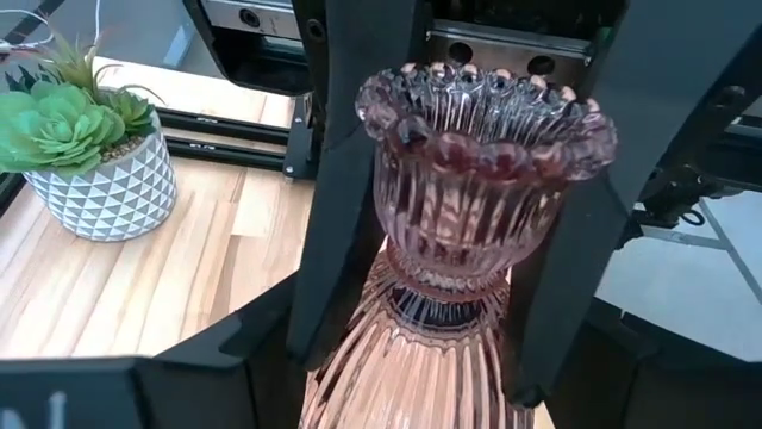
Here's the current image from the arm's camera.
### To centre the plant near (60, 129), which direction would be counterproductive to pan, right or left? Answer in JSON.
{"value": "right"}

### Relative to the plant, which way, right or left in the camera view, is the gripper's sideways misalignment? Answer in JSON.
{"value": "right"}

